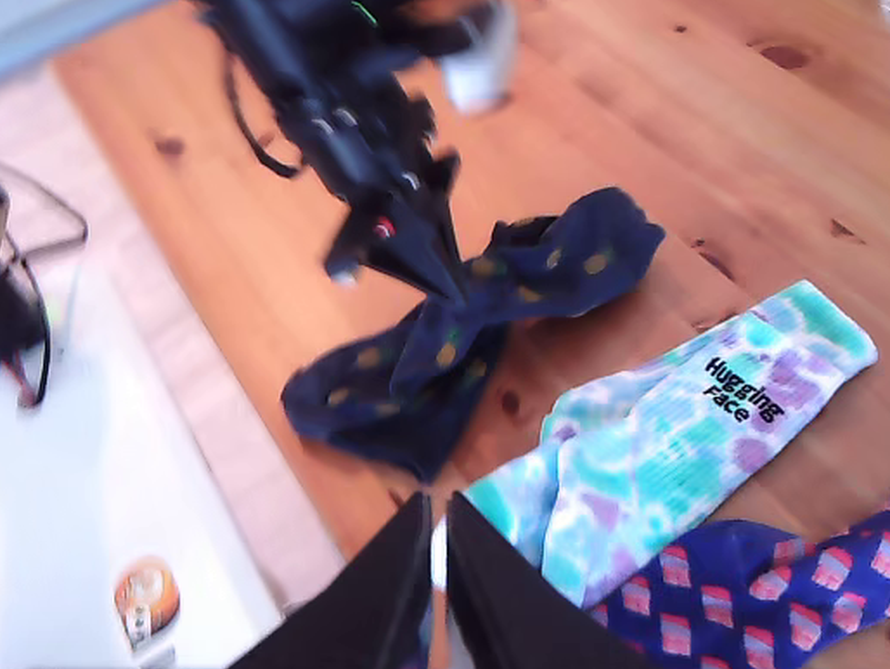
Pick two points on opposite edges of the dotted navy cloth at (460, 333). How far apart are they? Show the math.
True size ≈ 25.5 cm
Edge pixels: (341, 447), (614, 188)
Size in pixels = √((614 − 341)² + (447 − 188)²) = 376 px
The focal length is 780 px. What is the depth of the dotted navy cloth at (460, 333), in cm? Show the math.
Depth = focal length × true size / size in pixels = 780 × 25.5 / 376 = 52.9 cm
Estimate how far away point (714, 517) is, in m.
0.453
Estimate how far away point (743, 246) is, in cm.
55.6
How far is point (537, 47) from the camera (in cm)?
70.0
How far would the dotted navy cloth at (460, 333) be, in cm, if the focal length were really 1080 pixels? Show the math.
Depth = focal length × true size / size in pixels = 1080 × 25.5 / 376 = 73.2 cm
